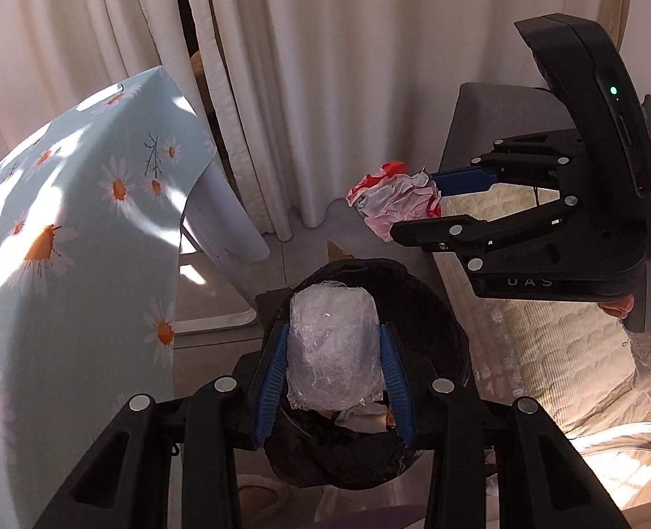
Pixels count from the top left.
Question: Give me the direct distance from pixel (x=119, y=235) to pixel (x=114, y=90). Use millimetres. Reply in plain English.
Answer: Close to 217 millimeters.

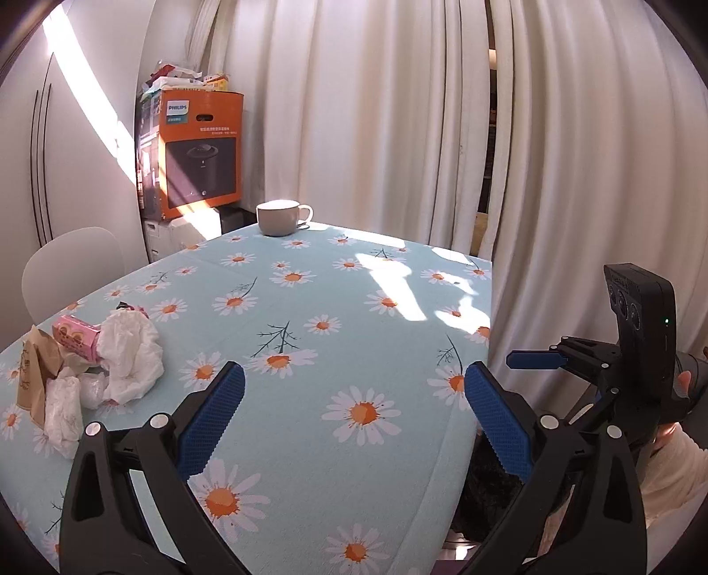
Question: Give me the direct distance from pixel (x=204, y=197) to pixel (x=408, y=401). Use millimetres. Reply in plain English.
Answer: Close to 1144 millimeters.

